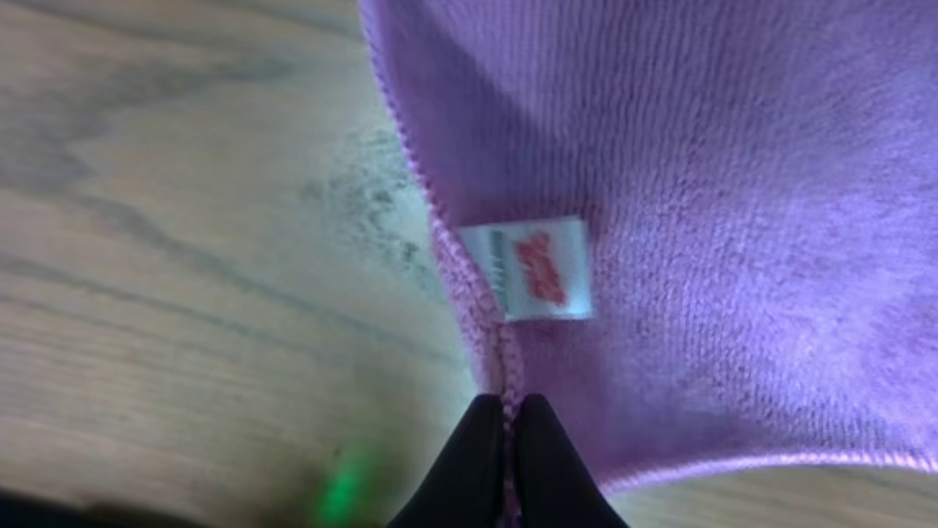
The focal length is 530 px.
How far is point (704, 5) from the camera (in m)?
0.094
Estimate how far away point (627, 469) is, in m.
0.135
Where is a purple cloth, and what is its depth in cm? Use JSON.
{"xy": [737, 95], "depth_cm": 10.0}
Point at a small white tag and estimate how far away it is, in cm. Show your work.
Pixel: (528, 254)
Endpoints: (485, 276), (588, 266)
Size in the image = √((588 − 485)² + (276 − 266)²) = 103 px
Real size ≈ 2.4 cm
Distance from the camera = focal length × real size ÷ size in the image = 530 × 2.4 ÷ 103 = 12.3 cm
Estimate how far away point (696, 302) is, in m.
0.120
